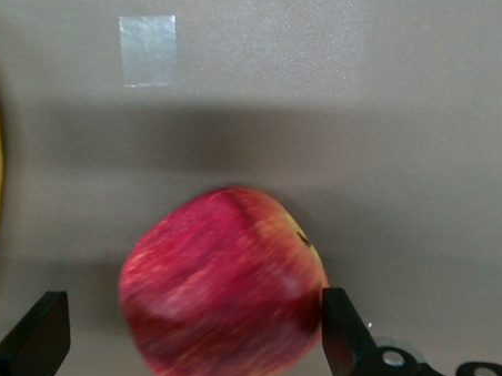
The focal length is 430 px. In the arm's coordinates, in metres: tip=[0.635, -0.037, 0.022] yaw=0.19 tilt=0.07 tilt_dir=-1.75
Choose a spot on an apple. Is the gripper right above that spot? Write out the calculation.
Apple: pixel (222, 282)
Spot straight below the gripper: (197, 299)
Gap right in the image ≈ 0.011 m
Gap up in the image ≈ 0.019 m
Image right, in the arm's axes = (cos(yaw), sin(yaw)) = (cos(0.19), sin(0.19)) = (0.982, 0.189)
Image up, in the arm's axes = (-sin(yaw), cos(yaw)) = (-0.189, 0.982)
Move = gap right · image right + gap up · image up = 0.011 · (0.982, 0.189) + 0.019 · (-0.189, 0.982) = (0.007, 0.021) m
New position = tip + move = (0.635, -0.037) + (0.007, 0.021) = (0.642, -0.016) m
Distance to move = √(0.007² + 0.021²) = 0.022 m
Lined up (within 0.02 m)? 0.022 ≥ 0.02, so no
